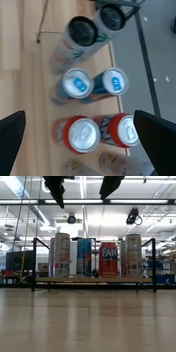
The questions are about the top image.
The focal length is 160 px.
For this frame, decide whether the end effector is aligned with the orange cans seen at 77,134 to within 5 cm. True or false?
false
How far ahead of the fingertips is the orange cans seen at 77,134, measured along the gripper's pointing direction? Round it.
12 cm
